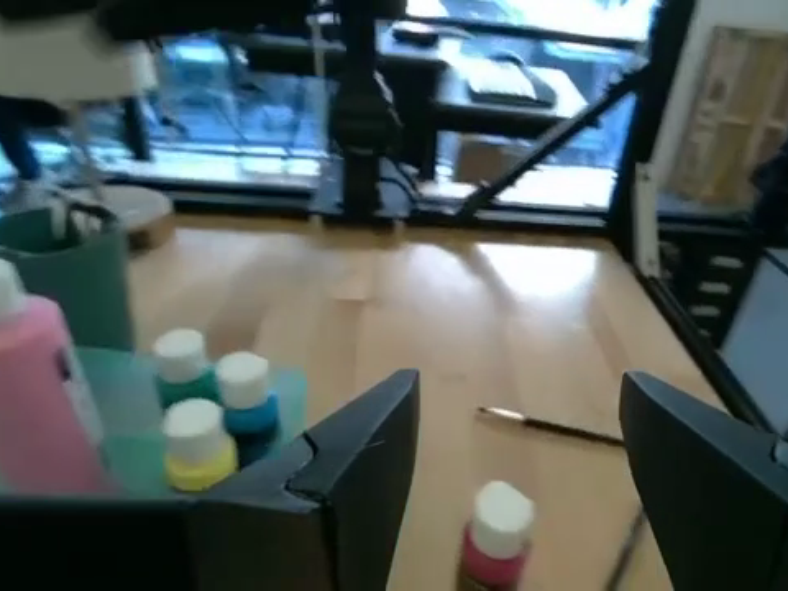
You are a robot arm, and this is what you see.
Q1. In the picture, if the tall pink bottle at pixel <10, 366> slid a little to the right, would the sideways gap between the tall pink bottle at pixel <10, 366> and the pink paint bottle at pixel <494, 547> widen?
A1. No

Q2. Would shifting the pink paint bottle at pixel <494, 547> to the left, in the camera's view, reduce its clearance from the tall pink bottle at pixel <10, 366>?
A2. Yes

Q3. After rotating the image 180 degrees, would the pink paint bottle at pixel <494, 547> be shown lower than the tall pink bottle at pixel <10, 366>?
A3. No

